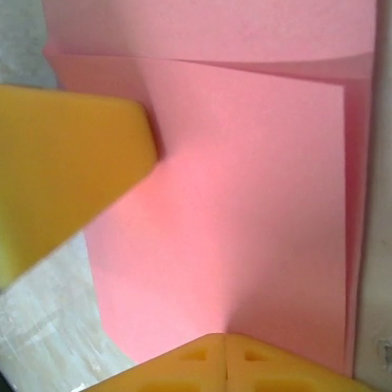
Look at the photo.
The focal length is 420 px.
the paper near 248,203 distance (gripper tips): 0.039 meters
